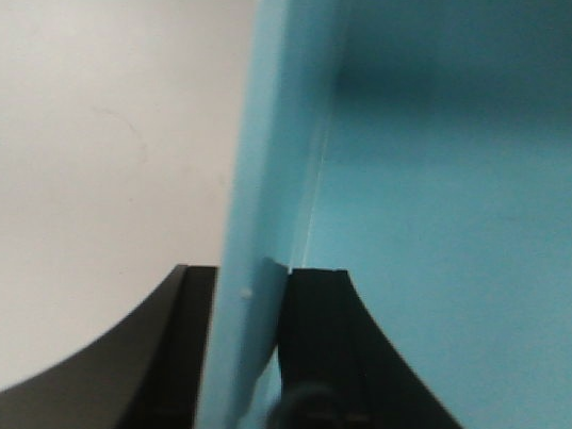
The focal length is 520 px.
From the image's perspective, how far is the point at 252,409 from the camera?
99 millimetres

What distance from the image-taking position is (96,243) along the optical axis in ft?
0.781

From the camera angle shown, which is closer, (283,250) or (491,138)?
(283,250)

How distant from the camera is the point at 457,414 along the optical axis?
0.701ft

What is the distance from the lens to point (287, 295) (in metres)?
0.102

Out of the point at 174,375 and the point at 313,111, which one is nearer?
the point at 174,375

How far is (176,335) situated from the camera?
0.087 metres

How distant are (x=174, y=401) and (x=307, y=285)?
3.9 centimetres

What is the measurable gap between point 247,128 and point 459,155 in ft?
0.274

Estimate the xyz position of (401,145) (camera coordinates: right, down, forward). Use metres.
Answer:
(0.044, -0.027, 0.206)

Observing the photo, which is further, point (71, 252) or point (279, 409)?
point (71, 252)

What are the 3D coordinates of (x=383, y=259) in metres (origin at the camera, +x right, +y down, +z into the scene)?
(0.038, 0.017, 0.211)

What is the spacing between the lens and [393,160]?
0.679 ft

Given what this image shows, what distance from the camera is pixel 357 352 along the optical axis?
85mm

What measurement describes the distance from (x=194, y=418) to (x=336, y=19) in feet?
0.480

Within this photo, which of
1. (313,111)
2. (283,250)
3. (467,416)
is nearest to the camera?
(283,250)

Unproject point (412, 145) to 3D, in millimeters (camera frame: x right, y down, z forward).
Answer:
(48, -27, 205)

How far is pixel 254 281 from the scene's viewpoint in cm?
7.9

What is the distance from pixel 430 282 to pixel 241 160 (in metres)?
0.090

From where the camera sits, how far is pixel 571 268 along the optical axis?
0.204m

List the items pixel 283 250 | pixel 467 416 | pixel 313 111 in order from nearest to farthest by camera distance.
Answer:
pixel 283 250
pixel 313 111
pixel 467 416

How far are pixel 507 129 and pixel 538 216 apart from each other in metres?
0.034

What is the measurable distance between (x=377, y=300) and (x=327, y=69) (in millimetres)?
93
